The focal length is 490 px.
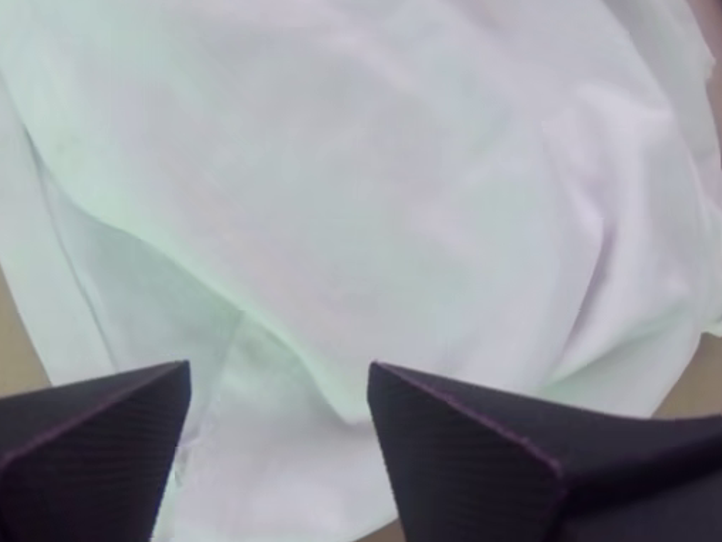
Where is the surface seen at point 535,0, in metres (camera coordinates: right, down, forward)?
(0.111, -0.157, 0.250)

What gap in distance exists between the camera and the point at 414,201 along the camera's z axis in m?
0.209

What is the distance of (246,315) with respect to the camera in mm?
191

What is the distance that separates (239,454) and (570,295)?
0.160 metres

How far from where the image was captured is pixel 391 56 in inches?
8.36

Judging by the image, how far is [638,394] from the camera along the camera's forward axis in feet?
0.735

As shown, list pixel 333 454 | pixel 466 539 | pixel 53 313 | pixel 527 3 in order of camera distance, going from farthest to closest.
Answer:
pixel 527 3, pixel 333 454, pixel 53 313, pixel 466 539

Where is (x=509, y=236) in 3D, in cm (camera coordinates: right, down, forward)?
(6.7, -1.5, 21.4)

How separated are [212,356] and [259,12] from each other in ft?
0.486

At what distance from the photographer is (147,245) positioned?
0.180 meters

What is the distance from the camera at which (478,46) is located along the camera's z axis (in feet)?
0.746

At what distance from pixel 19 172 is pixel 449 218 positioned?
0.184 metres

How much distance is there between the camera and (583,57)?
249 millimetres

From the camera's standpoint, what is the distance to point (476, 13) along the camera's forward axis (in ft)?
0.766

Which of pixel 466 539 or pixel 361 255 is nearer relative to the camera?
pixel 466 539

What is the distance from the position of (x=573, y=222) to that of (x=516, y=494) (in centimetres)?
18.3

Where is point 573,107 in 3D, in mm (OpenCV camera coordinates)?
(116, -84, 234)

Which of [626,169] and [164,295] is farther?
[626,169]

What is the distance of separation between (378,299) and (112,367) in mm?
112

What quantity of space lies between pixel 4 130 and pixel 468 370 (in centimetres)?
22.0

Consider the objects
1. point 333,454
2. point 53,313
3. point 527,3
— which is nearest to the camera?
point 53,313

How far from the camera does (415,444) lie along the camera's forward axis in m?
0.087

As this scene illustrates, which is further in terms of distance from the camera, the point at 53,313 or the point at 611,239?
the point at 611,239
